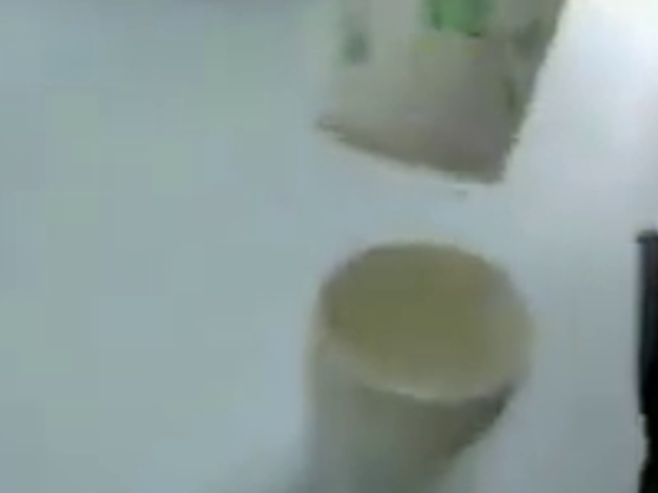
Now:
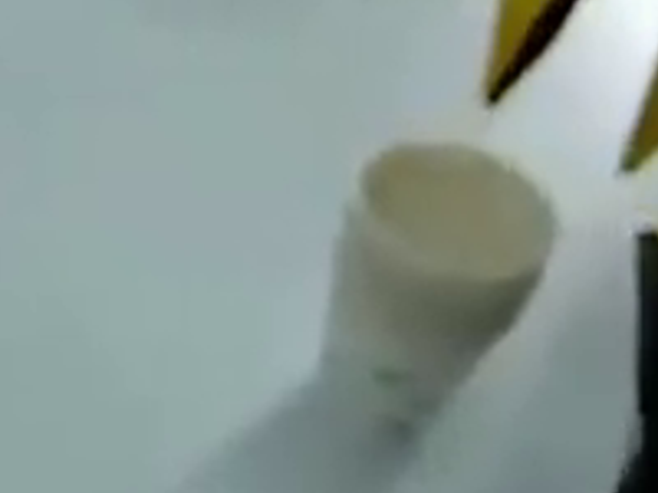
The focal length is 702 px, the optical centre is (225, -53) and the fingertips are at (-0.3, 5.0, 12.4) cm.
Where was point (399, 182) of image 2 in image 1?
[365, 305]
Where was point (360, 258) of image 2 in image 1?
[332, 372]
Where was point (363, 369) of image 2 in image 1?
[351, 465]
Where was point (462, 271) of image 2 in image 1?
[436, 383]
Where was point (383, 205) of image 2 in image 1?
[349, 330]
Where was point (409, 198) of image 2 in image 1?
[377, 322]
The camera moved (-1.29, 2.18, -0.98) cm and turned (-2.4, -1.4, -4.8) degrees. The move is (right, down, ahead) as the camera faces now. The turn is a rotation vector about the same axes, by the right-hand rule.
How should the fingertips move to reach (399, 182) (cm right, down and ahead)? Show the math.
In image 1: (365, 305)
Lens distortion: too large to triangulate
Depth ≈ 23.3 cm
Right of the camera ≈ 6.2 cm
Down from the camera ≈ 8.3 cm
Offset = (right, down, depth) - fingertips = (6.2, 8.3, 23.3) - (-0.3, 5.0, 12.4) = (6.5, 3.3, 10.9) cm
Is that point where the fingertips would close? no
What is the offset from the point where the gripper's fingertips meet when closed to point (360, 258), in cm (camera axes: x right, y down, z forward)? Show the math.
In image 1: (332, 372)
Lens distortion: too large to triangulate
Depth ≈ 19.8 cm
Right of the camera ≈ 4.1 cm
Down from the camera ≈ 9.5 cm
Offset = (right, down, depth) - fingertips = (4.1, 9.5, 19.8) - (-0.3, 5.0, 12.4) = (4.4, 4.5, 7.4) cm
Is that point where the fingertips would close? no
